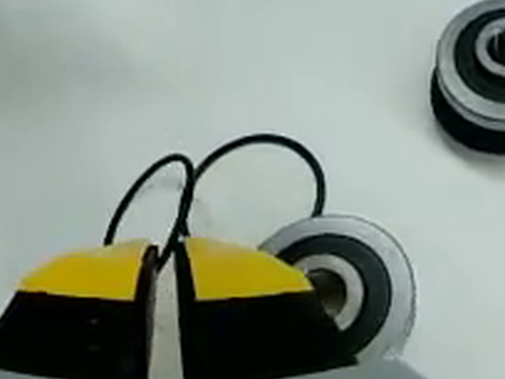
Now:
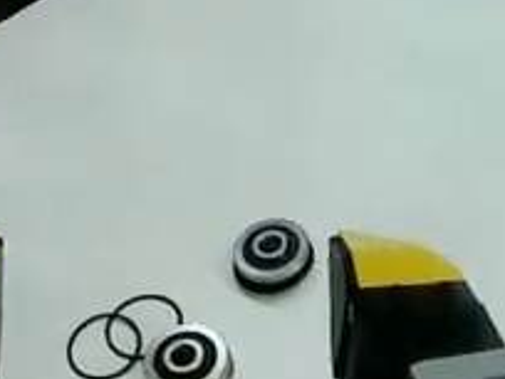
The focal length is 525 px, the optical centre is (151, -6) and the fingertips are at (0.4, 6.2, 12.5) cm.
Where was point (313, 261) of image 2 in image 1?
out of view
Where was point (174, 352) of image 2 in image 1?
[310, 279]
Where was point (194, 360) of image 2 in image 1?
[344, 304]
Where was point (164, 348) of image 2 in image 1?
[292, 263]
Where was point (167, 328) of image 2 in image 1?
[295, 217]
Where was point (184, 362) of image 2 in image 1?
[328, 304]
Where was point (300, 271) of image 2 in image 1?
out of view
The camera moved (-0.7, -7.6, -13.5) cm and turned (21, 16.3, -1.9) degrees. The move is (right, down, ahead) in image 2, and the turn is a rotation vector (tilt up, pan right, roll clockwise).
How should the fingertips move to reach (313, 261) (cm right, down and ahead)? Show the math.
Match in image 1: out of view, so can't triangulate
Estimated depth ≈ 24.7 cm
Right of the camera ≈ 8.7 cm
Down from the camera ≈ 14.4 cm
Offset = (right, down, depth) − fingertips = (8.7, 14.4, 24.7) − (0.4, 6.2, 12.5) = (8.3, 8.2, 12.2) cm
Between the fingers? no
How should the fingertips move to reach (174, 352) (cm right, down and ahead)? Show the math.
Match in image 1: (310, 279)
Lens distortion: too large to triangulate
Estimated depth ≈ 20.7 cm
Right of the camera ≈ 1.1 cm
Down from the camera ≈ 17.0 cm
Offset = (right, down, depth) − fingertips = (1.1, 17.0, 20.7) − (0.4, 6.2, 12.5) = (0.7, 10.8, 8.2) cm
Between the fingers? no
